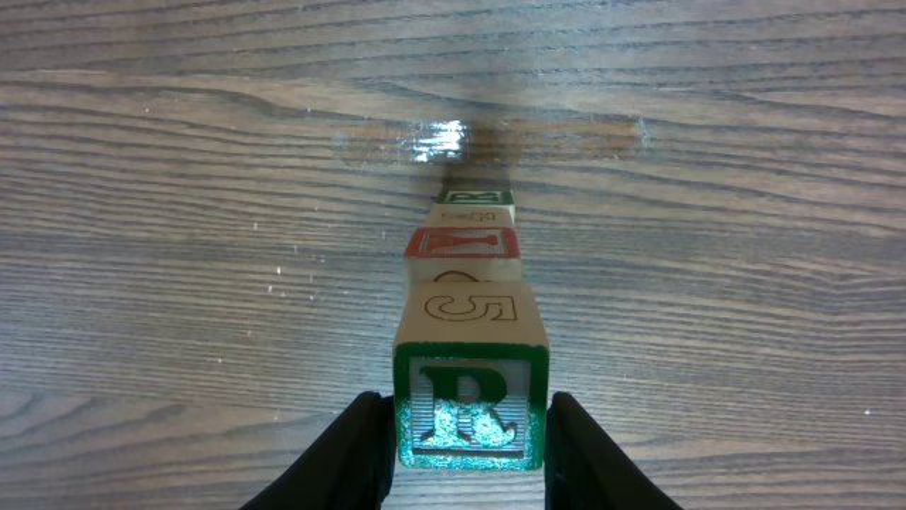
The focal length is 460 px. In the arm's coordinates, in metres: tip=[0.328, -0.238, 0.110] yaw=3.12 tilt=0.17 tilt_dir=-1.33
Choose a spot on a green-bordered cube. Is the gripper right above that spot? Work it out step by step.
Green-bordered cube: at (470, 347)
Where the gripper would land: (450, 419)
Gap right in the picture ≈ 0.005 m
Gap up in the picture ≈ 0.017 m
Picture right, in the arm's axes = (cos(yaw), sin(yaw)) = (cos(3.12), sin(3.12)) = (-1.000, 0.022)
Picture up, in the arm's axes = (-sin(yaw), cos(yaw)) = (-0.022, -1.000)
Move = gap right * picture right + gap up * picture up = 0.005 * (-1.000, 0.022) + 0.017 * (-0.022, -1.000) = (-0.005, -0.017) m
Goal = tip + move = (0.328, -0.238) + (-0.005, -0.017) = (0.323, -0.255) m
Length of the move = sqrt((-0.005)^2 + (-0.017)^2) = 0.018 m
Lined up (within 0.02 m)? 0.018 < 0.02, so yes
